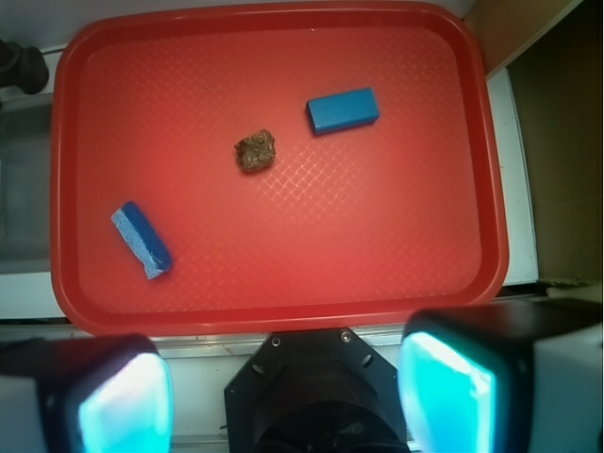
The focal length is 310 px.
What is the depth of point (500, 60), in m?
0.277
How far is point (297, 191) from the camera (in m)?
0.295
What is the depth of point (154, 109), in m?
0.298
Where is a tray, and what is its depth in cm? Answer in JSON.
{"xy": [372, 224], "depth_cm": 29.4}
